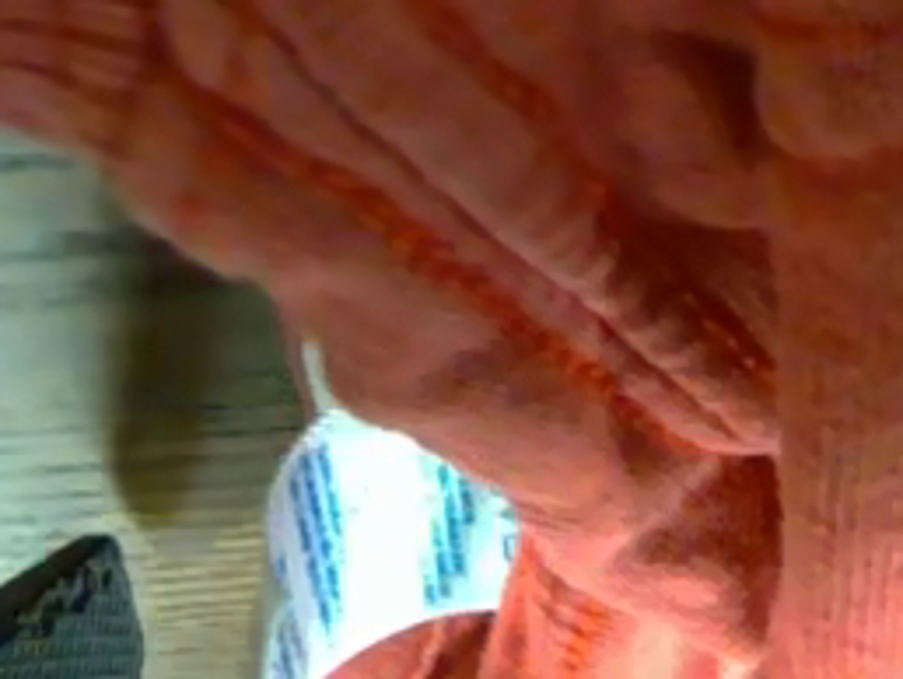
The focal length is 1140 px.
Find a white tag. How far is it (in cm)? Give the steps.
Position in the image: (390, 537)
Edge pixels: (272, 552), (510, 561)
Apparent size = √((510 - 272)² + (561 - 552)²) = 238 px
True size ≈ 2.0 cm
Distance = focal length · true size / apparent size = 1140 · 2.0 / 238 = 9.6 cm
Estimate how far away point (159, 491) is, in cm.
9.9
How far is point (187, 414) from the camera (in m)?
0.095
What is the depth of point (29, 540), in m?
0.099
